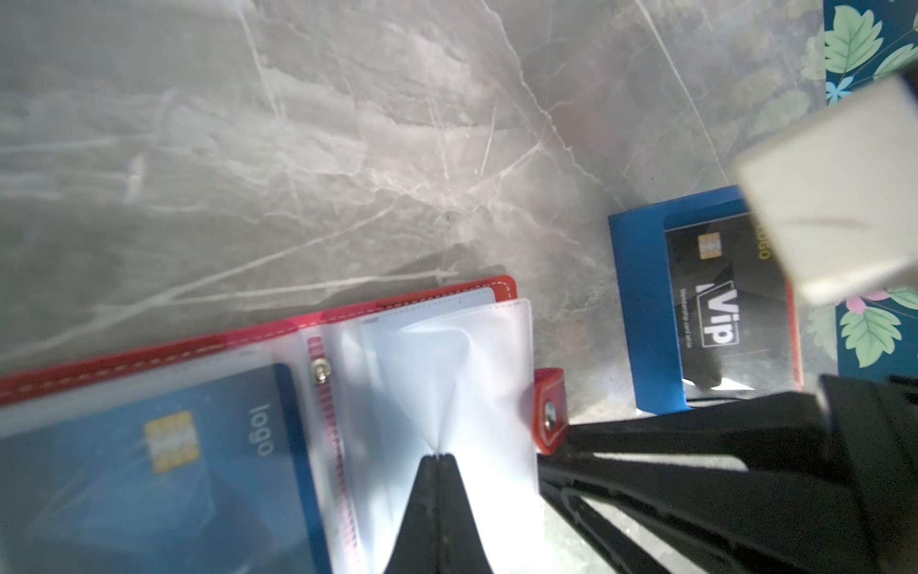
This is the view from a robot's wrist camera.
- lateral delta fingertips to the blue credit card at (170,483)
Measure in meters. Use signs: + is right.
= -0.064
